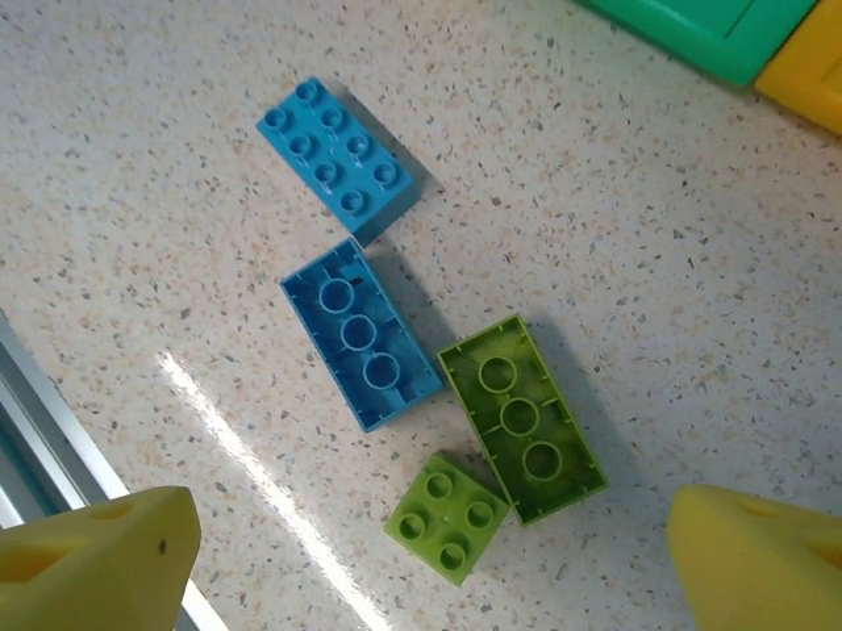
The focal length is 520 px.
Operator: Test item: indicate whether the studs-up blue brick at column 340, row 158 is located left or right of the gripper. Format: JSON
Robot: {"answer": "left"}
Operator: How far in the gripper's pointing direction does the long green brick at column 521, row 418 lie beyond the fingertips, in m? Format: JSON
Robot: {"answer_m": 0.077}
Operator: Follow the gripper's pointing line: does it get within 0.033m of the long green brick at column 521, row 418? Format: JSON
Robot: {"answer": false}
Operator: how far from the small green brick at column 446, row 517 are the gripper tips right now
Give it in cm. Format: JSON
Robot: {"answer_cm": 8.5}
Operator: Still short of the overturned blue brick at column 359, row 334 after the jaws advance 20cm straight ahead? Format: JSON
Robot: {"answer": false}
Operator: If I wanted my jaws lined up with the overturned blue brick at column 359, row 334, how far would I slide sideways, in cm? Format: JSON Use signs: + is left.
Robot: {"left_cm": 2.5}
